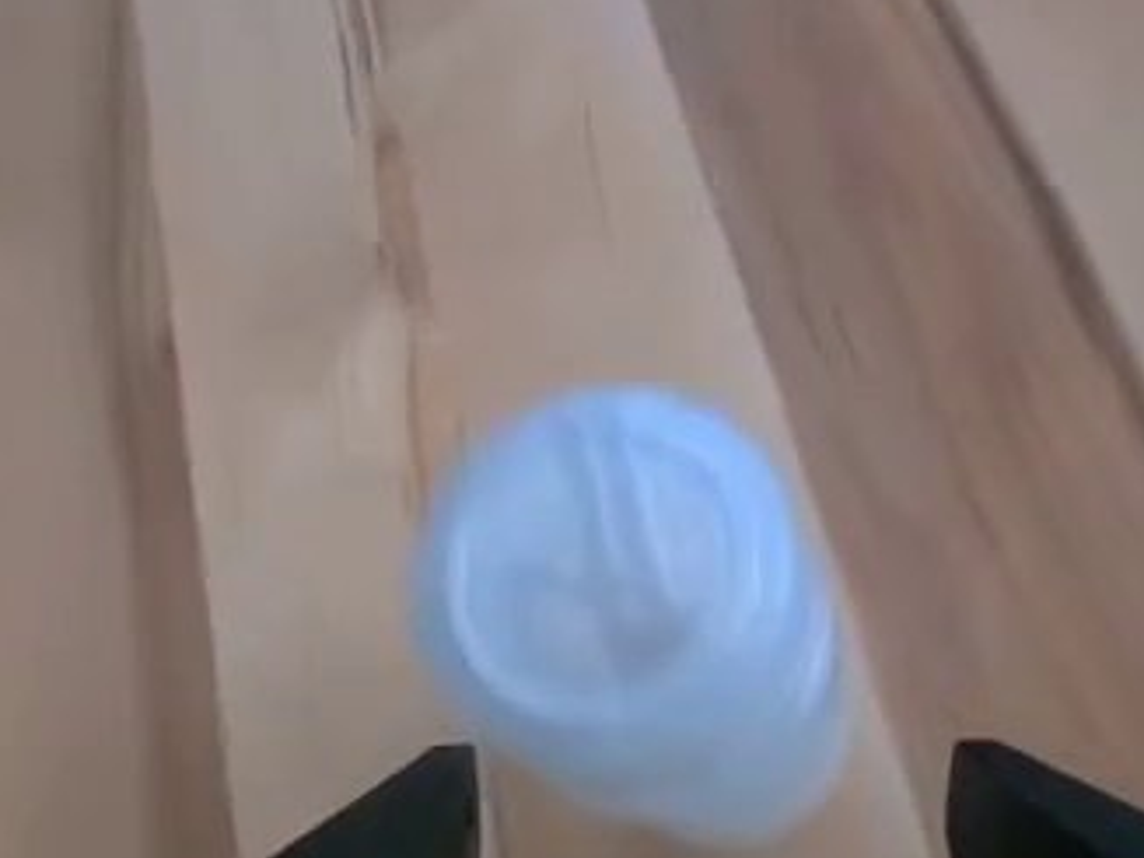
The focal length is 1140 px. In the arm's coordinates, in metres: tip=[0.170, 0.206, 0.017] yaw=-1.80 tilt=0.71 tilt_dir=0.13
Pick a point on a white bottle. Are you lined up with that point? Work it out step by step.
White bottle: pixel (627, 632)
Where the gripper would land if lowered vertically: (735, 784)
Gap right in the image ≈ -0.003 m
Gap up in the image ≈ 0.008 m
Image right, in the arm's axes = (cos(yaw), sin(yaw)) = (cos(-1.80), sin(-1.80)) = (-0.227, -0.974)
Image up, in the arm's axes = (-sin(yaw), cos(yaw)) = (0.974, -0.227)
Move = gap right * image right + gap up * image up = -0.003 * (-0.227, -0.974) + 0.008 * (0.974, -0.227) = (0.008, 0.001) m
Goal = tip + move = (0.170, 0.206) + (0.008, 0.001) = (0.178, 0.207) m
Length of the move = sqrt(0.008^2 + 0.001^2) = 0.008 m
Lined up (within 0.02 m)? 0.008 < 0.02, so yes
